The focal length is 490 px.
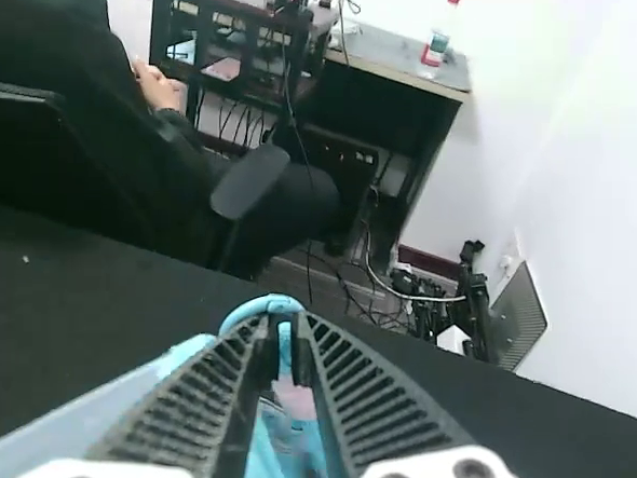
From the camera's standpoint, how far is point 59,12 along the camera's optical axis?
0.50 m

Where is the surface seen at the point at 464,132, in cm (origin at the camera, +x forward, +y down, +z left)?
(146.5, -31.9, -43.7)

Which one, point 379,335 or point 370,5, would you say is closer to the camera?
point 379,335

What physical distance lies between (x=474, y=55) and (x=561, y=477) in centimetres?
128.0

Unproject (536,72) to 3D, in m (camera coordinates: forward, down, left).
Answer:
(1.322, -0.447, -0.584)

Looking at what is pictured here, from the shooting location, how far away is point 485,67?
1.38 meters

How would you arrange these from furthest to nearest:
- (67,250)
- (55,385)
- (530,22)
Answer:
(530,22) → (67,250) → (55,385)

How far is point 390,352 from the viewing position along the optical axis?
38.4 cm

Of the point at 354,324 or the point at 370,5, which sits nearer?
the point at 354,324

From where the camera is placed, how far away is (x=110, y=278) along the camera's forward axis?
1.228 ft

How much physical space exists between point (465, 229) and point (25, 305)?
141.0 cm

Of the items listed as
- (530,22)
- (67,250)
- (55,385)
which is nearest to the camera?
(55,385)

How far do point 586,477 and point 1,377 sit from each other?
38.6 cm

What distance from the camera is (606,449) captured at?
0.36m

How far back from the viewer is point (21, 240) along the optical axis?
0.38 m

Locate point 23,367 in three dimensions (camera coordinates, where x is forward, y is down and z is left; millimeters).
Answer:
(303, 79, 182)

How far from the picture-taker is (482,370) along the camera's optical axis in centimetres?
39.1

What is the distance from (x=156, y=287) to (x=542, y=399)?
31.2cm

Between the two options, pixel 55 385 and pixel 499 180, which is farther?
pixel 499 180

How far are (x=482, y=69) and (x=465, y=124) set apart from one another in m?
0.16

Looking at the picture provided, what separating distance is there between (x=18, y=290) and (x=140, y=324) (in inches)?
3.49

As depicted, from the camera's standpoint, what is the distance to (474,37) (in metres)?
1.37

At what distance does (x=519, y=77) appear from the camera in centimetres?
134.4
